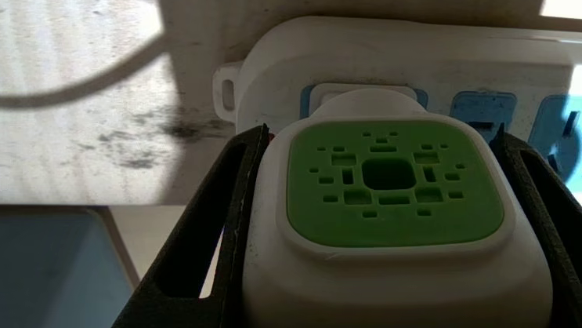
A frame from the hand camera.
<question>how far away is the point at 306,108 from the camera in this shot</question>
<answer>About 0.137 m.</answer>
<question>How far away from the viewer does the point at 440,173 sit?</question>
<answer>I'd estimate 0.083 m.</answer>
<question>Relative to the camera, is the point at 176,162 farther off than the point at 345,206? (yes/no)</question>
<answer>Yes.</answer>
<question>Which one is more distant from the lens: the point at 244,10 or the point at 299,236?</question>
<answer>The point at 244,10, it's more distant.</answer>
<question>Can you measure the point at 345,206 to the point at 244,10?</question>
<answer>About 0.098 m, straight-line.</answer>
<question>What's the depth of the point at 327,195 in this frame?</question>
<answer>Roughly 0.080 m.</answer>
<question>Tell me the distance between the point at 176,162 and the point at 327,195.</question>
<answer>Estimated: 0.126 m.</answer>
